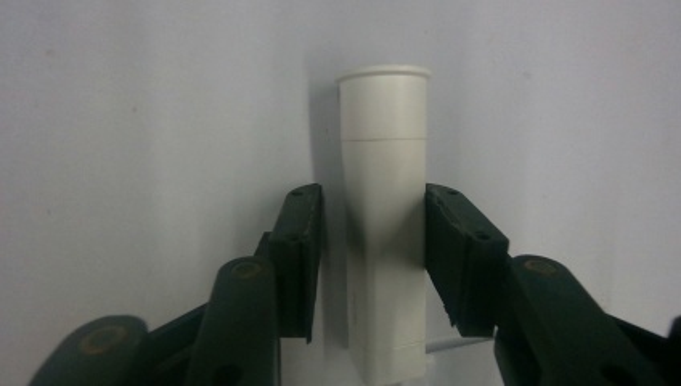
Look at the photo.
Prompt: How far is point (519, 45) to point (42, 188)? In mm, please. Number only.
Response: 152

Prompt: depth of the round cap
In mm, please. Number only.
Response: 83

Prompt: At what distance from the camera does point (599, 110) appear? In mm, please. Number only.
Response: 135

